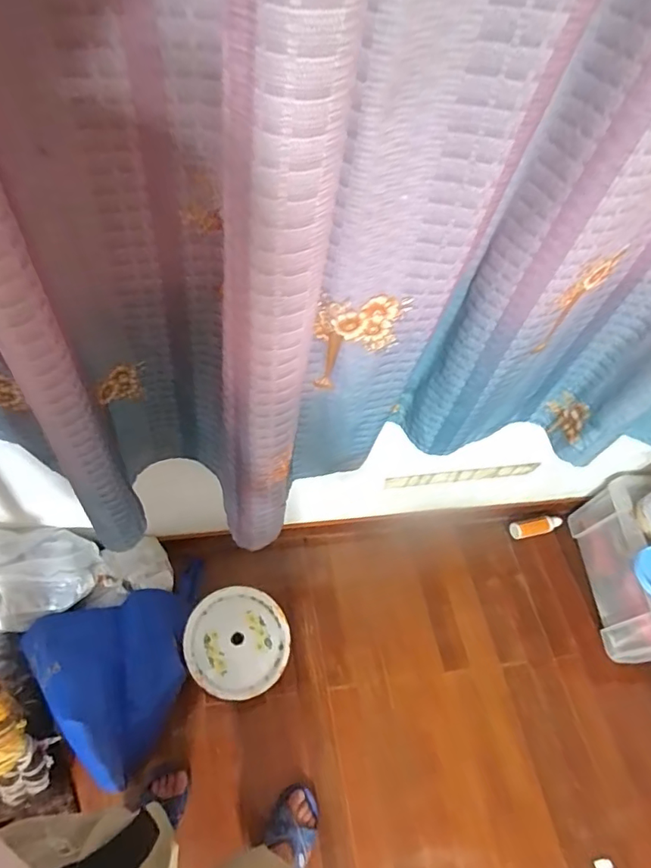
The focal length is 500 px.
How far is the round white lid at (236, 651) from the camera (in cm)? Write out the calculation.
Endpoints: (236, 586), (236, 702)
True size ≈ 22.7 cm
Apparent size = 702 − 586 = 116 px
Depth = focal length × true size / apparent size = 500 × 22.7 / 116 = 97.8 cm
